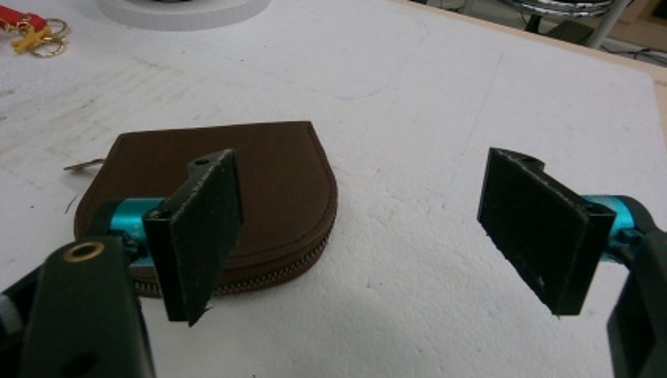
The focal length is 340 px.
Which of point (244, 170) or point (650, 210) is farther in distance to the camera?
point (650, 210)

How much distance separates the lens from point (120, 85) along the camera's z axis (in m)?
0.24

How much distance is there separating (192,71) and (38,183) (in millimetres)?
129

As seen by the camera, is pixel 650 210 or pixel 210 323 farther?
pixel 650 210

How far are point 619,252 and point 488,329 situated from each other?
78 millimetres

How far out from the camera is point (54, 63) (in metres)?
0.26

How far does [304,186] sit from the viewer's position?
0.488 feet

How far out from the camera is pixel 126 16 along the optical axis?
300mm

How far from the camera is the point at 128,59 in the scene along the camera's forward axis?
0.27m

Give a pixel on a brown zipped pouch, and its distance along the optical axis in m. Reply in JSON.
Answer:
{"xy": [268, 189], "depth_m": 0.147}

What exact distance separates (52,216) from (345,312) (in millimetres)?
147

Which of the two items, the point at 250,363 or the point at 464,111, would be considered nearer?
the point at 250,363

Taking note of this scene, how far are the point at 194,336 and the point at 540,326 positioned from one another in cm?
14.1

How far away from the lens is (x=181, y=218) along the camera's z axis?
6.9cm

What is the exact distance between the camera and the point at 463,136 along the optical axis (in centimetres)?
22.7

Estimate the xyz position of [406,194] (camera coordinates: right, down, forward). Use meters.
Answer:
(0.041, 0.003, 0.189)

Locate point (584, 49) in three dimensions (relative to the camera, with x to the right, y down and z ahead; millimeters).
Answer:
(278, -153, 375)

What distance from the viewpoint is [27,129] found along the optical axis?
204mm
